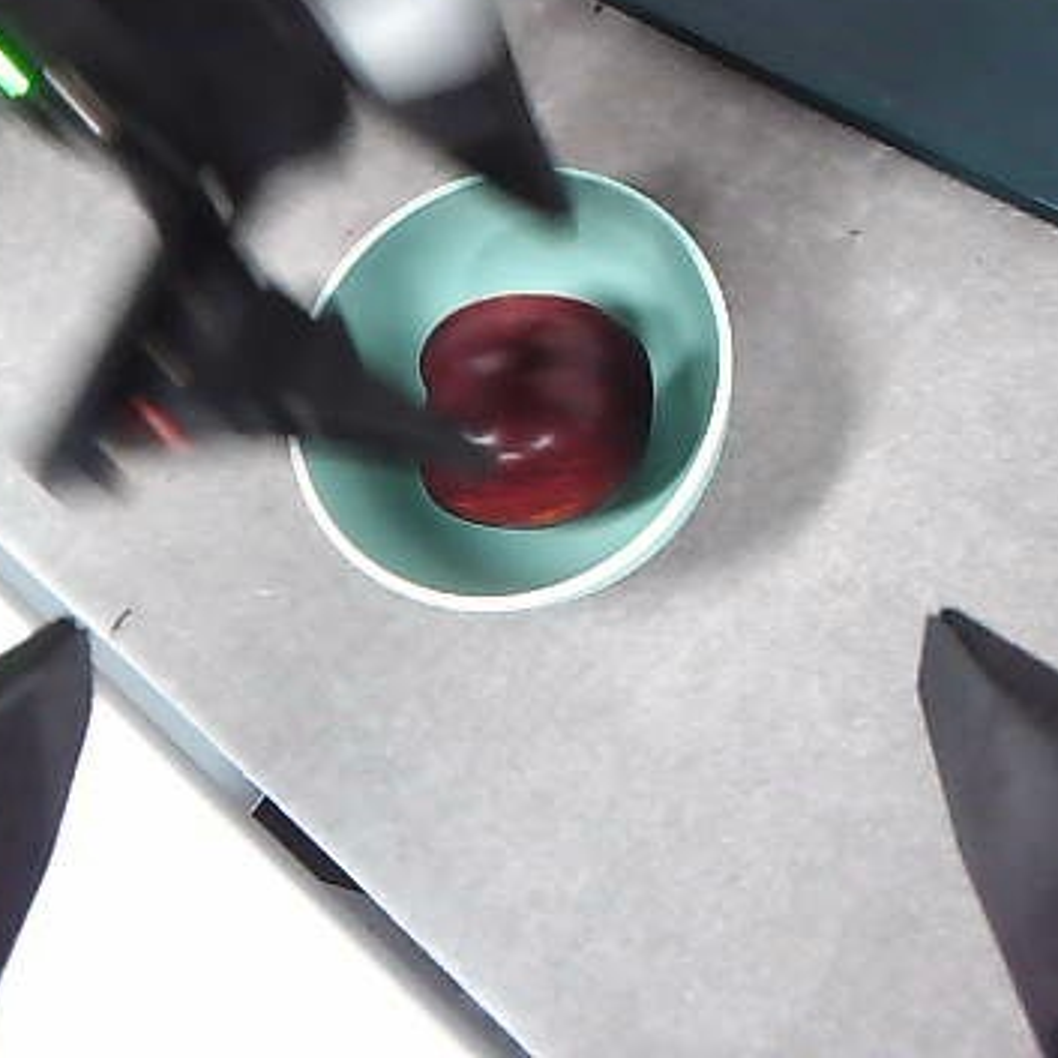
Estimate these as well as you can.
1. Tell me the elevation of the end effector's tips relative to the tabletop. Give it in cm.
24.0 centimeters
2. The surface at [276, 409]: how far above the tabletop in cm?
12.2 centimeters
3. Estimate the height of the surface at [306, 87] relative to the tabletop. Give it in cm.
17.6 centimeters
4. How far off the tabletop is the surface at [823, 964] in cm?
0.0 centimeters
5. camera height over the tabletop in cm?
36.0 centimeters
